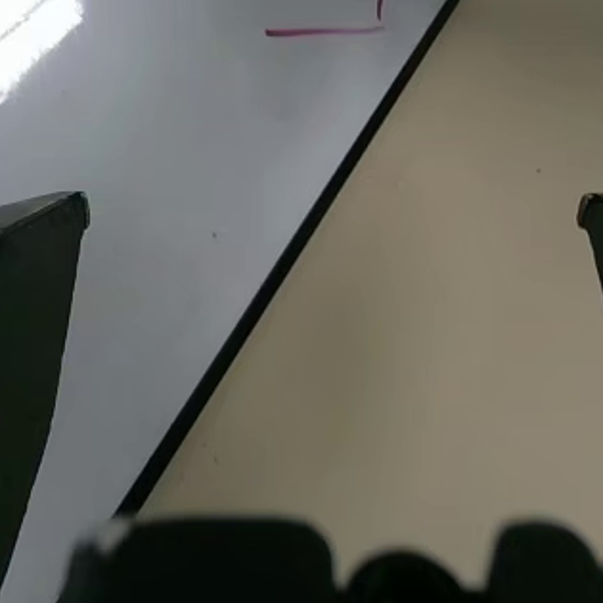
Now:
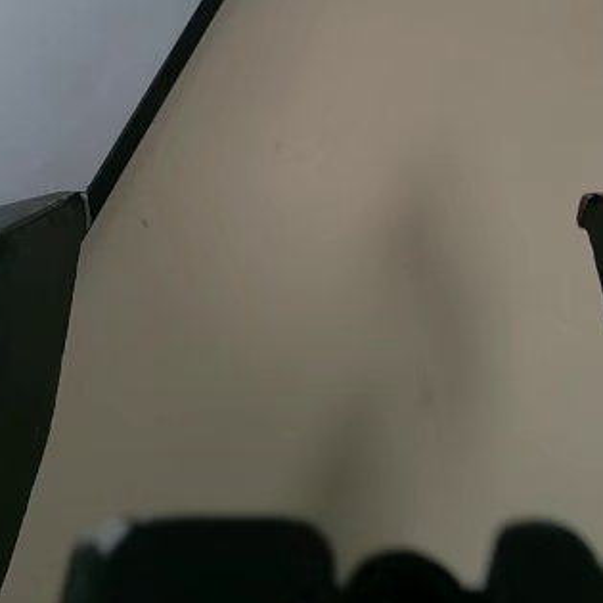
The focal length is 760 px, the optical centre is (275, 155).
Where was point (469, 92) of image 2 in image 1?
[537, 380]
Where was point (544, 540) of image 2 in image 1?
on the gripper
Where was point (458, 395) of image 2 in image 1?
out of view
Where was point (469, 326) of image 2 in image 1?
out of view
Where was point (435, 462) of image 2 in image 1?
out of view
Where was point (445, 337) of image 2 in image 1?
out of view
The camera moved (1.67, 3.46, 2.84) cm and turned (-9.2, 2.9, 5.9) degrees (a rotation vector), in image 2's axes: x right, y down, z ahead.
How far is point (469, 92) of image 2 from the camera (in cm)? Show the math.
In image 1: (537, 380)
Lens distortion: small
Without the rotation = (537, 380) rotated by (9.2, -2.9, -5.9) degrees = (502, 225)
Shift in y = 225 - 92 = 133 px
Pixels from centre = 225 - 155 = 70 px
Depth = (focal length * move down - pixels from centre * move ahead) / shift = (760 * 3.46 - 70 * 2.84) / 133 = (2629.6 - 198.8) / 133 = 2430.8 / 133 = 18.3 cm
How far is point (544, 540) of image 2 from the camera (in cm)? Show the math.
In image 1: it moves with the camera, so can't triangulate
Depth by eye: about 5.6 cm
